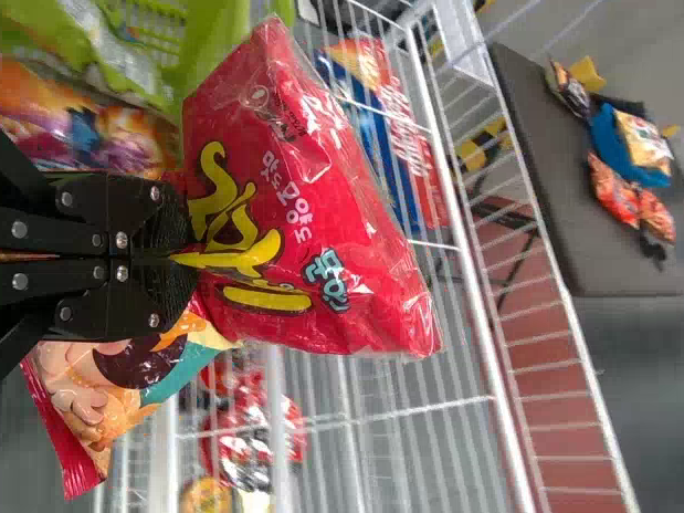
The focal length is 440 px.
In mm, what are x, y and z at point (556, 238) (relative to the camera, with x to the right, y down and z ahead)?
(529, -45, 1069)

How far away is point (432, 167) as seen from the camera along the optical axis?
539mm

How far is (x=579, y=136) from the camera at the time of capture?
134.0cm

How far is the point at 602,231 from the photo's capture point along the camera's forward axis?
1186mm

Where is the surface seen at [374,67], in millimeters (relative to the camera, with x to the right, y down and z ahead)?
(41, -240, 550)

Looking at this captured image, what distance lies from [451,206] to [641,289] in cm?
99.9

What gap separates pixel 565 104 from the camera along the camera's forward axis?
53.36 inches

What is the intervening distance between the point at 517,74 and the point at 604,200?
1.455 ft

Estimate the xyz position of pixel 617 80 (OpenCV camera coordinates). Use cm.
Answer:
(100.0, -64.3, 156.1)

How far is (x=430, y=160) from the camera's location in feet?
1.774

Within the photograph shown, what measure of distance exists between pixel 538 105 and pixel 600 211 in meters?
0.355

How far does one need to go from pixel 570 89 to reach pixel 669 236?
1.807ft

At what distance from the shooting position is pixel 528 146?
113.9cm

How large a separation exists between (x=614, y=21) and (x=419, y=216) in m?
1.496

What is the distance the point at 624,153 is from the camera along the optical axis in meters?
1.311

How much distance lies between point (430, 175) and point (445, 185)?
23 millimetres

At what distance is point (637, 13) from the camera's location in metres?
1.421

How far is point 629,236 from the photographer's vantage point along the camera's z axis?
127.9 centimetres
